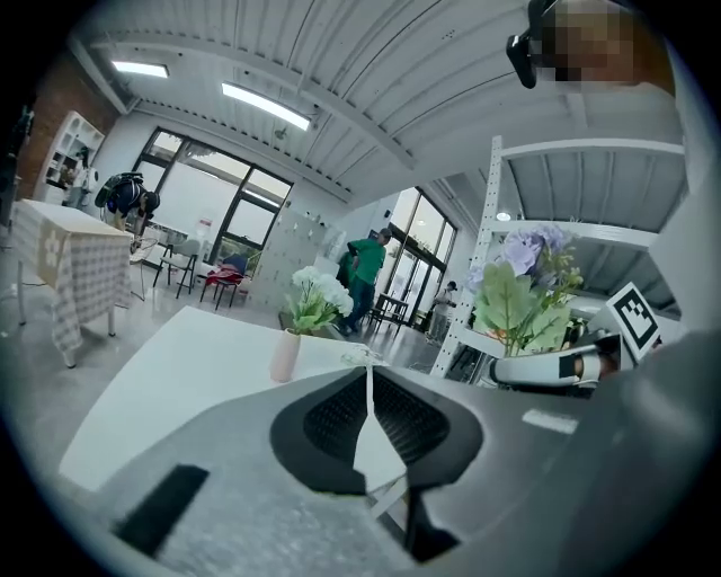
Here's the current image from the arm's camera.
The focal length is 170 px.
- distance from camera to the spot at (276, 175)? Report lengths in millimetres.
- roughly 2928 millimetres
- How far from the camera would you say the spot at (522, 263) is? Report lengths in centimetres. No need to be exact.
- roughly 14 centimetres
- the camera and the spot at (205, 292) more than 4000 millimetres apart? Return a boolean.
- false
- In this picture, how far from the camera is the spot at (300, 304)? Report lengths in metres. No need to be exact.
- roughly 0.37 metres
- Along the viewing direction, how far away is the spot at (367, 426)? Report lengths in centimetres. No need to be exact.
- roughly 31 centimetres
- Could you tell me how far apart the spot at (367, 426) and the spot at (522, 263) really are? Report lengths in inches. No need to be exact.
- roughly 16 inches
